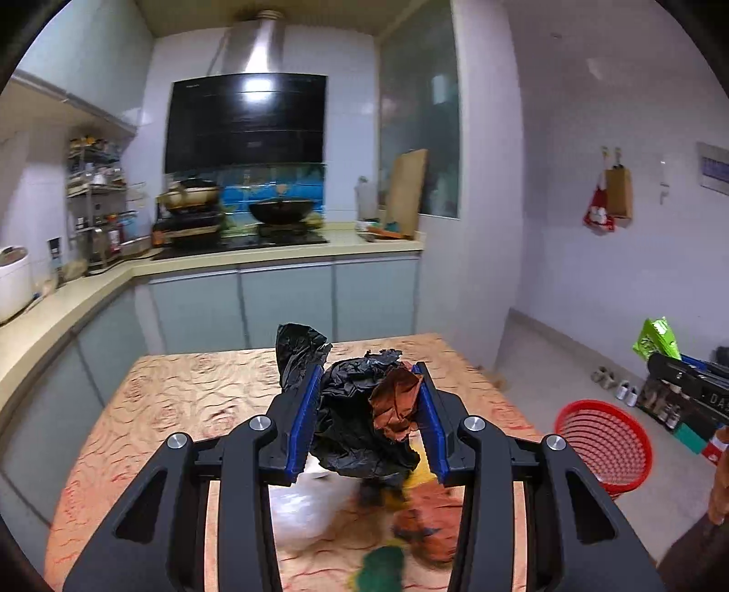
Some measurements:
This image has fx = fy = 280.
Operator: Let me know the depth of the table @ column 182, row 400.
Robot: ~14.0 inches
Operator: Let me know the depth of the crumpled black plastic bag @ column 351, row 410.
Robot: ~4.5 inches
Operator: Let me know the depth of the brown wrapper @ column 396, row 400.
Robot: ~4.0 inches
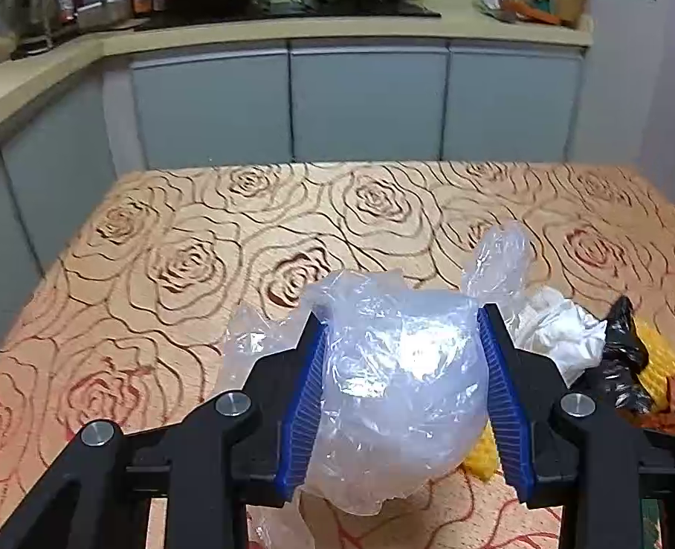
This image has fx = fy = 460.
Operator: Let me know the depth of the desk @ column 163, row 278.
Robot: ~14.0 inches
Operator: Let me know the depth of the spot at pixel column 452, row 110.
Robot: ~40.0 inches
Operator: Let me know the depth of the spot at pixel column 296, row 105.
Robot: ~38.2 inches
